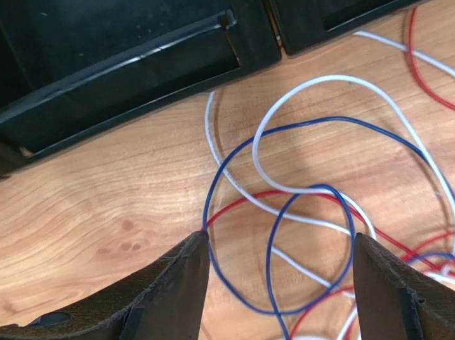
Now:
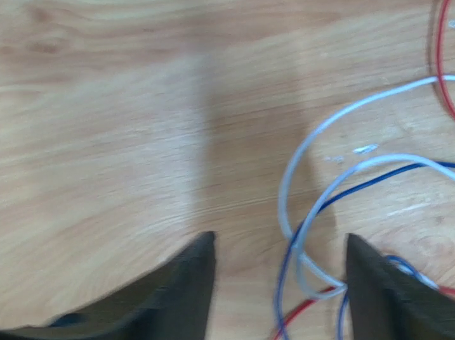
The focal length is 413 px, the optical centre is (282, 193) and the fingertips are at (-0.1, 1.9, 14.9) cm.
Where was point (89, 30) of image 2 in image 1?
[161, 231]
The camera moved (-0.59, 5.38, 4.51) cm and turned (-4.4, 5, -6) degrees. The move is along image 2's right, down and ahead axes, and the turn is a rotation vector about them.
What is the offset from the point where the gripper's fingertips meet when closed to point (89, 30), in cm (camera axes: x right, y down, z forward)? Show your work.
Same point in image 1: (161, 231)
Lens distortion: small
Corrected for the turn = (161, 231) rotated by (4.4, -5, 6) degrees = (119, 185)
Parallax in y = 185 - 30 = 155 px
Pixels from centre = 185 - 193 = -8 px
Depth = (focal length · move down - pixels from centre · move ahead) / parallax = (413 · 5.38 - (-8) · 4.51) / 155 = (2221.94 - (-36.08)) / 155 = 2258.02 / 155 = 14.6 cm
Right of the camera = (x - centre x) · depth / focal length = (89 - 282) · 14.6 / 413 = -6.8 cm
Down from the camera = (y - centre y) · depth / focal length = (30 - 193) · 14.6 / 413 = -5.8 cm
Offset = (right, down, depth) - fingertips = (-6.8, -5.8, 14.6) - (-0.1, 1.9, 14.9) = (-6.7, -7.7, -0.3) cm
Between the fingers? no
